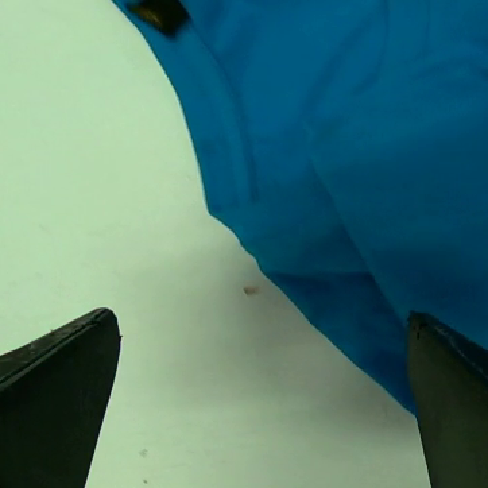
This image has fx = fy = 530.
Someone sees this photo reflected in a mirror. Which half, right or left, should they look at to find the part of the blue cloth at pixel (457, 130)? left
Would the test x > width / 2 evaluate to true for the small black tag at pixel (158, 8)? no
